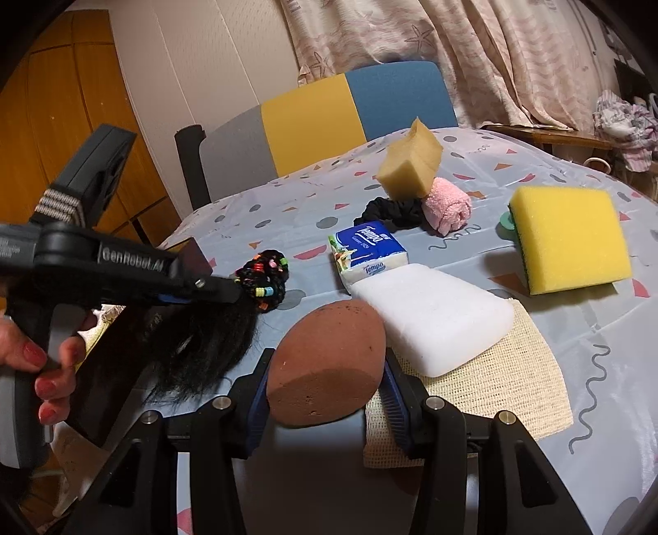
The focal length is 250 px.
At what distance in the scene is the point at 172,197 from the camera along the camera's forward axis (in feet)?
4.533

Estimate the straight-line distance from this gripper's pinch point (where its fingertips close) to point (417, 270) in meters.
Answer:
0.082

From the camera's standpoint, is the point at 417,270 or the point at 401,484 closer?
the point at 401,484

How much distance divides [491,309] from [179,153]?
150.6 centimetres

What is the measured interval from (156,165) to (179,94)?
1.653ft

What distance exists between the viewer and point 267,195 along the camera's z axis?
0.613 meters

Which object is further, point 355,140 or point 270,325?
point 355,140

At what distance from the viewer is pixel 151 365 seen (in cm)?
19.1

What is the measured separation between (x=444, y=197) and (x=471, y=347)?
0.168 metres

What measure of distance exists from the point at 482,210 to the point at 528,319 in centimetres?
18.1

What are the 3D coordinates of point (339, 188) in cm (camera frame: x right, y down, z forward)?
(2.4, -19.1, 46.3)

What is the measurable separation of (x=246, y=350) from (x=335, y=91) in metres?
1.001

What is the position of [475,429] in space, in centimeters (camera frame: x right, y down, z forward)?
(4.9, 4.7, 6.3)

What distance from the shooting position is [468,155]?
14.53 inches

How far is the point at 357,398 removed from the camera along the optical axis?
0.098m

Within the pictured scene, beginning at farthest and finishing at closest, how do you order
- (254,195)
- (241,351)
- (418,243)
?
(254,195) > (418,243) > (241,351)

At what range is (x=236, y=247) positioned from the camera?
366mm

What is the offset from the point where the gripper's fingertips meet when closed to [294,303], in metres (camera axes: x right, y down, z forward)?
(-0.028, -0.023, 0.081)

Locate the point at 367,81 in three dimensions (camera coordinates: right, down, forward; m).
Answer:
(0.155, -0.794, 0.726)

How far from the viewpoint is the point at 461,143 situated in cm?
41.6

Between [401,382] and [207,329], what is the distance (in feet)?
0.472

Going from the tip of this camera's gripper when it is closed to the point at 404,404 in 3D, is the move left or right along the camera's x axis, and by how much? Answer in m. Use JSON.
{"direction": "right", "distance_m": 0.026}

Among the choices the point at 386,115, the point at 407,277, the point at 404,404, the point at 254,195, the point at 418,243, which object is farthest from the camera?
the point at 386,115

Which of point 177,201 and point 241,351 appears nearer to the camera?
point 241,351

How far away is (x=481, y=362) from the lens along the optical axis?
10.1 centimetres

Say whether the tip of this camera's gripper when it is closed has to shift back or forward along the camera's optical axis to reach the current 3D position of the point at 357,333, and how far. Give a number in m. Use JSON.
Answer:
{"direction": "back", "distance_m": 0.031}

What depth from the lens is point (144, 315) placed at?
0.662ft
